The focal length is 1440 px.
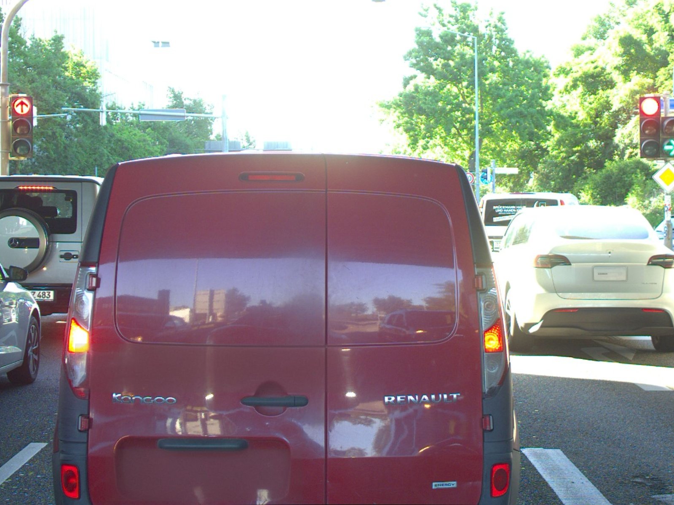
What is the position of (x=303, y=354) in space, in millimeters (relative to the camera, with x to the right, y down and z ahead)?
(-118, 355, 5068)

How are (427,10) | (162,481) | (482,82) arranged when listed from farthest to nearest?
(427,10)
(482,82)
(162,481)

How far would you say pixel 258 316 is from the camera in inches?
200

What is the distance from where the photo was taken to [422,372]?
512 cm

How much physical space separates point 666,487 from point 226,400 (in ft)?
13.2

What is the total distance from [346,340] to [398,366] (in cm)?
21

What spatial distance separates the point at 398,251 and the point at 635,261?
1014cm

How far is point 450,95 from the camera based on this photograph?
7288cm

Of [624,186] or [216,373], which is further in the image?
[624,186]

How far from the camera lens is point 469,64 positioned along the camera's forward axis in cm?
7223

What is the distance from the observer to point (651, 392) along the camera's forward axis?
12.7 metres

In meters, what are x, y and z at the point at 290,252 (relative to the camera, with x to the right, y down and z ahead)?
(-0.16, 0.00, 5.07)

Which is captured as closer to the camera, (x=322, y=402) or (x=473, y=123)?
(x=322, y=402)

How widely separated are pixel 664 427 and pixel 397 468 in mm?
5989

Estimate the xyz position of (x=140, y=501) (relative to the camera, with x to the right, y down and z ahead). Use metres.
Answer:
(-0.69, 0.87, 5.06)

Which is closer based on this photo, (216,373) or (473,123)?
(216,373)

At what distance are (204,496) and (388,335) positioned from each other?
33.6 inches

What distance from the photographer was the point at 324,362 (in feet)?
16.8

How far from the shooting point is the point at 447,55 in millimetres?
72674

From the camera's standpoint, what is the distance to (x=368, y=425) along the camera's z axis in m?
5.09

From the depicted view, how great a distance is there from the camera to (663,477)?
8608 millimetres

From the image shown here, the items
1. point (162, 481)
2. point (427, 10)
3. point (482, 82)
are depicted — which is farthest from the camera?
point (427, 10)

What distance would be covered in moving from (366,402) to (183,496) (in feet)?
2.35
